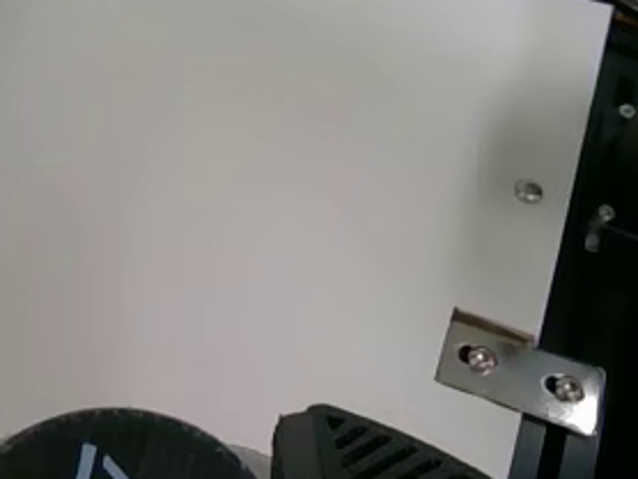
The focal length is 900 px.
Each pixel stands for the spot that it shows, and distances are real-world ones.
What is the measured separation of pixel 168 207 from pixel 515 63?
20.6 centimetres

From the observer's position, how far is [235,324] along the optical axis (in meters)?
0.38

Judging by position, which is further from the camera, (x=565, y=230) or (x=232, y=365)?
(x=565, y=230)

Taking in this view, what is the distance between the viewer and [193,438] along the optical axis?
0.331ft

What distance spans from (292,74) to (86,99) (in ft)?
0.34

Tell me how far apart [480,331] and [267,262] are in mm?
98

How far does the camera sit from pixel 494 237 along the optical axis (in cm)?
43.6

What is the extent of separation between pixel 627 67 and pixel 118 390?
1.072ft

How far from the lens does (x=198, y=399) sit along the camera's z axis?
36.0 centimetres

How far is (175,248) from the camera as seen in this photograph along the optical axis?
39.6 cm

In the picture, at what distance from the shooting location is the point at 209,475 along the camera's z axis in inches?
3.89

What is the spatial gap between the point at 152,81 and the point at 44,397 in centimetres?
17.4

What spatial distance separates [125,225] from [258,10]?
0.15 meters

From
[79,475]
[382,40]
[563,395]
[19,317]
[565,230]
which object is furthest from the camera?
[382,40]

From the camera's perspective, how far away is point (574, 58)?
1.673 feet

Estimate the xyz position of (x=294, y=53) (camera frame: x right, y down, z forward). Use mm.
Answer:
(-14, -93, 472)

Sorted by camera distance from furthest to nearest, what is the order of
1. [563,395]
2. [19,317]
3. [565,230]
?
1. [565,230]
2. [563,395]
3. [19,317]

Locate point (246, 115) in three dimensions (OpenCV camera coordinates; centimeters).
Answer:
(-3.6, -5.9, 44.4)

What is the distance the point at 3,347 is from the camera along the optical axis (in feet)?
1.16

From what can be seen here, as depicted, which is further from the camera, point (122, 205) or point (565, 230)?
point (565, 230)

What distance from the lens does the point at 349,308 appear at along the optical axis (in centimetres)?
39.9

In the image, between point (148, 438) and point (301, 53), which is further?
point (301, 53)

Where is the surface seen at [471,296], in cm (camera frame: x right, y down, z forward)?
(6.7, 2.7, 41.5)
